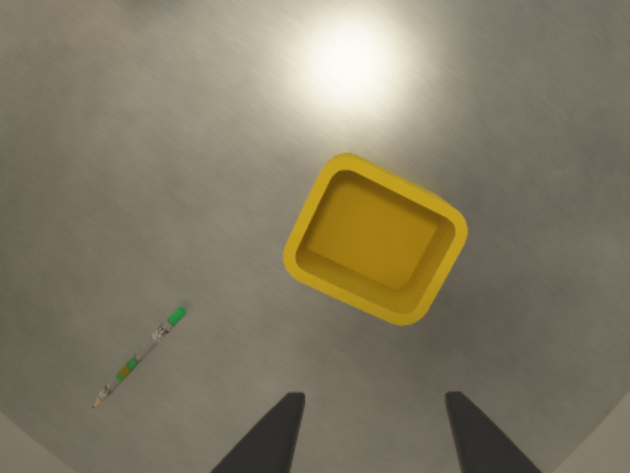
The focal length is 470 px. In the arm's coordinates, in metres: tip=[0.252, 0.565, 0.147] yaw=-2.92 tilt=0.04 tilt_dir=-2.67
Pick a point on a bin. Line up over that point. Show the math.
Bin: at (373, 241)
Spot straight below the gripper: (362, 239)
Error right in the picture ~ 0.008 m
Error up in the picture ~ -0.002 m
Picture right, in the arm's axes = (cos(yaw), sin(yaw)) = (cos(-2.92), sin(-2.92)) = (-0.976, -0.220)
Picture up, in the arm's axes = (-sin(yaw), cos(yaw)) = (0.220, -0.976)
Move = error right * picture right + error up * picture up = 0.008 * (-0.976, -0.220) + (-0.002) * (0.220, -0.976) = (-0.008, 0.000) m
New position = tip + move = (0.252, 0.565) + (-0.008, 0.000) = (0.244, 0.565) m
Distance to move = sqrt((-0.008)**2 + 0.000**2) = 0.008 m
Lined up before moving (within 0.02 m)? 0.008 < 0.02, so yes
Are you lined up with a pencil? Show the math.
Pencil: at (141, 354)
Spot straight below the gripper: (362, 239)
Error right in the picture ~ -0.178 m
Error up in the picture ~ -0.091 m
Picture right, in the arm's axes = (cos(yaw), sin(yaw)) = (cos(-2.92), sin(-2.92)) = (-0.976, -0.220)
Picture up, in the arm's axes = (-sin(yaw), cos(yaw)) = (0.220, -0.976)
Move = error right * picture right + error up * picture up = -0.178 * (-0.976, -0.220) + (-0.091) * (0.220, -0.976) = (0.154, 0.128) m
New position = tip + move = (0.252, 0.565) + (0.154, 0.128) = (0.406, 0.693) m
Distance to move = sqrt(0.154**2 + 0.128**2) = 0.200 m
Lined up (within 0.02 m)? 0.200 >= 0.02, so no
